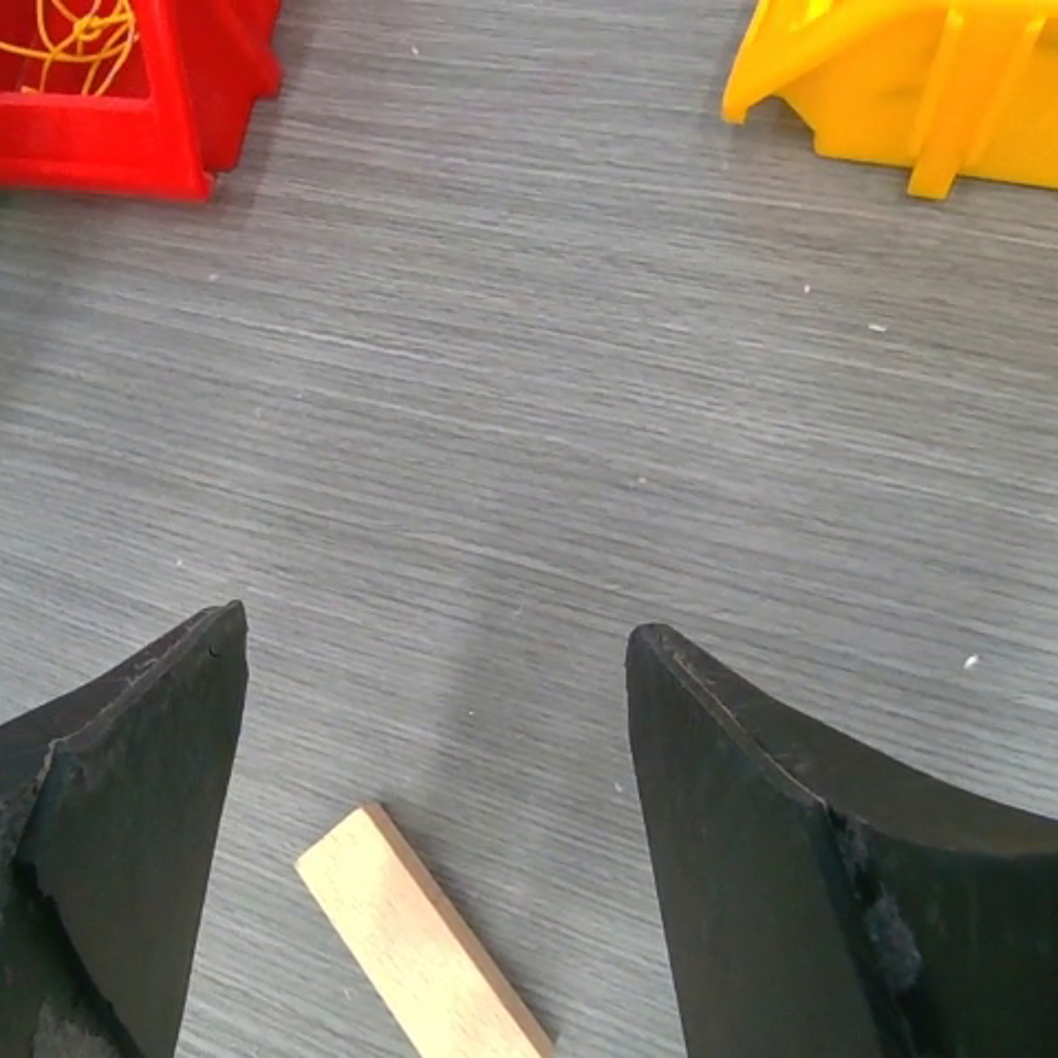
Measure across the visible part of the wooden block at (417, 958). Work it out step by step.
True size ≈ 2.8 cm
Edges: (375, 989), (466, 923)
Size in pixels = sqrt((466 - 375)^2 + (989 - 923)^2) = 112 px
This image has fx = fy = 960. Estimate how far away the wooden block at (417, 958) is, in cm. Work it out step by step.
Depth = focal length * true size / size in pixels = 960 * 2.8 / 112 = 24.0 cm
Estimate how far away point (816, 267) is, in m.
0.264
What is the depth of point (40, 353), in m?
0.325
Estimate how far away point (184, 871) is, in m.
0.118
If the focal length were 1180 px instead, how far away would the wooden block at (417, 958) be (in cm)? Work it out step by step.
Depth = focal length * true size / size in pixels = 1180 * 2.8 / 112 = 29.5 cm
